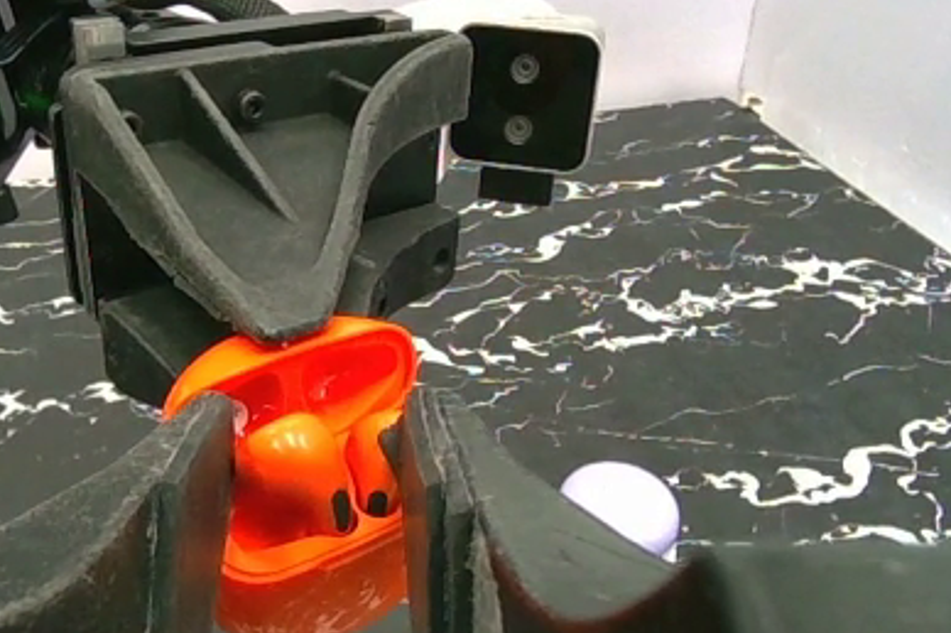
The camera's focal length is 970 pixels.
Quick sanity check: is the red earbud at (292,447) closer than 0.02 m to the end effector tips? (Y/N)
Y.
